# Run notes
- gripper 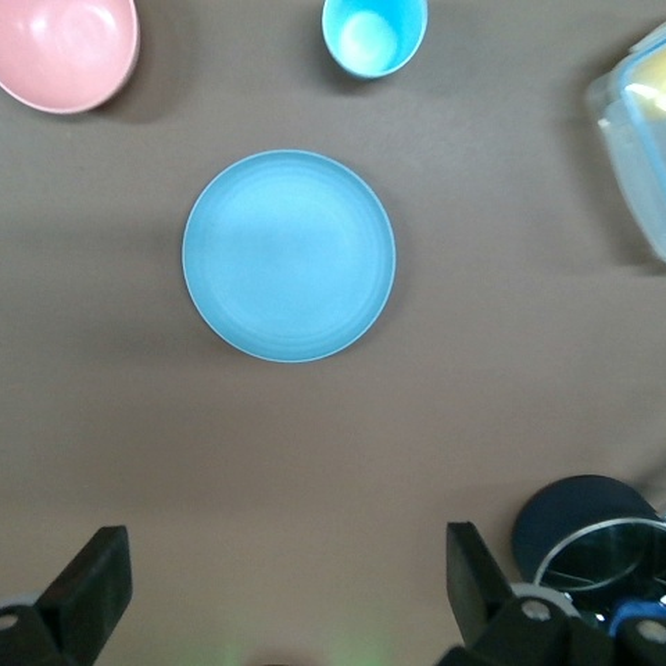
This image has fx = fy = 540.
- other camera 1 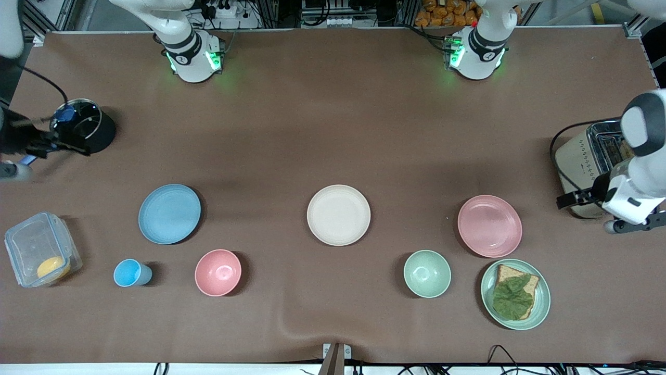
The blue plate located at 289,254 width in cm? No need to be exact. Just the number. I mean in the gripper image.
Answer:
21
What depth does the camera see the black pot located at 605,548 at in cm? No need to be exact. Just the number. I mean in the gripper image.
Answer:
55
